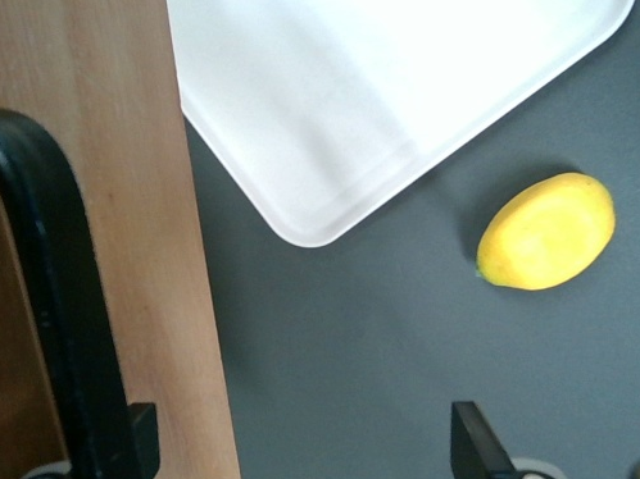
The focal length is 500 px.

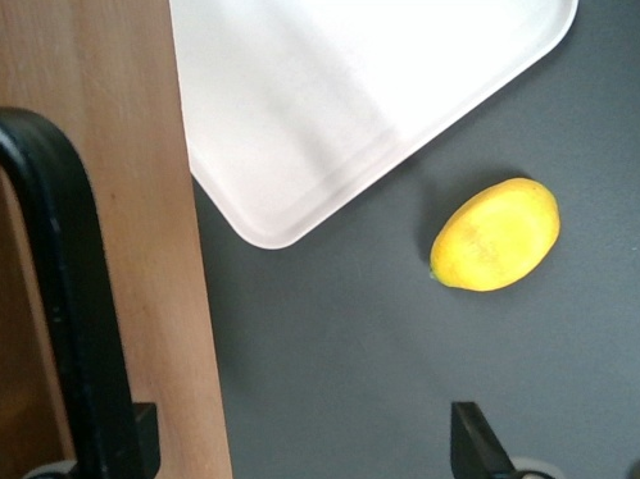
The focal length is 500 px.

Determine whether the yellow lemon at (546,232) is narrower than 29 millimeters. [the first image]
No
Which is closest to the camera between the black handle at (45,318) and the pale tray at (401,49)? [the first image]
The black handle
